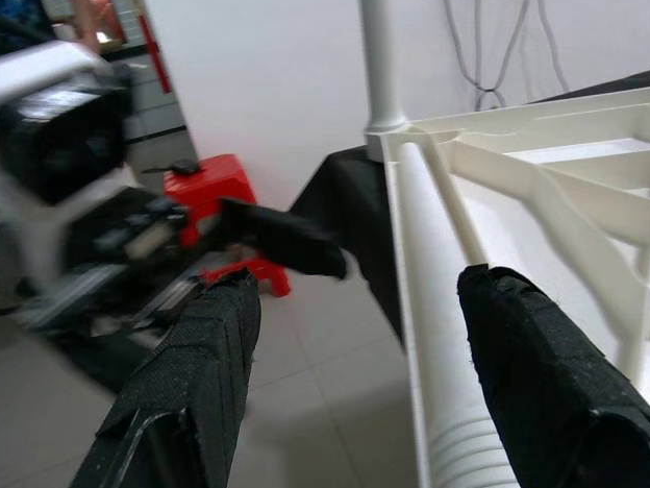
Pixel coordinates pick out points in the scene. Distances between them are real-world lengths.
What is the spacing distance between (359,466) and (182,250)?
2.632ft

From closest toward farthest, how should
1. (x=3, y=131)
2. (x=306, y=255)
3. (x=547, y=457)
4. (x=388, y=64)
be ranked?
(x=547, y=457), (x=3, y=131), (x=306, y=255), (x=388, y=64)

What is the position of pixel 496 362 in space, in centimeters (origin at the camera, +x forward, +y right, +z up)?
(8.2, 3.4, -2.3)

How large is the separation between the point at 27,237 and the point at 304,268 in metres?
0.113

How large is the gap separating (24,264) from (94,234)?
0.104 feet

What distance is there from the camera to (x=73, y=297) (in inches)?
6.21

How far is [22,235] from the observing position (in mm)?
158

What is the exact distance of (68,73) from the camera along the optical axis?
149mm

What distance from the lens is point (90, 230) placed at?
0.162 m

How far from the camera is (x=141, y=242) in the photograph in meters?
0.166

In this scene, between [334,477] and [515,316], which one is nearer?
[515,316]

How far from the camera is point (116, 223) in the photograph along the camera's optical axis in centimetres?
16.5

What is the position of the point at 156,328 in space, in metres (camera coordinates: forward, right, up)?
(0.177, -0.073, -0.037)

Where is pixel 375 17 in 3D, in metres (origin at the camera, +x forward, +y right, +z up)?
(0.447, 0.054, 0.246)

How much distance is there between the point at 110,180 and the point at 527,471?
16.9 centimetres

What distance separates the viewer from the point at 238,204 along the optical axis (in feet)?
0.630

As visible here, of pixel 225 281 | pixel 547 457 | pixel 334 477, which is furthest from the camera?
pixel 334 477

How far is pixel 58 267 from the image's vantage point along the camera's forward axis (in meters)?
0.163

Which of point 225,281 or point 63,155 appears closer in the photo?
point 225,281

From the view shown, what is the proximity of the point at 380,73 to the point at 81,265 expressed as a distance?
39.6 cm

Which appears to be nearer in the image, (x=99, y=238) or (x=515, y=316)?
(x=515, y=316)

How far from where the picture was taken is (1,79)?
0.135 meters
